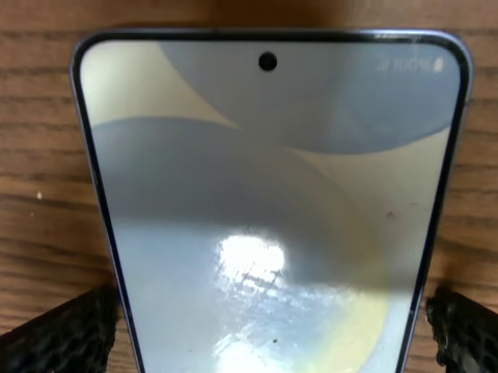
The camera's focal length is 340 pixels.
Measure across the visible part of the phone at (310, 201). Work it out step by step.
Actual size: about 8.2 cm
Endpoints: (99, 201), (442, 201)
Size in the image = 442 - 99 = 343 px
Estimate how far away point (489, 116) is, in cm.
7.3
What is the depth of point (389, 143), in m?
0.073
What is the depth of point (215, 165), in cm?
7.5
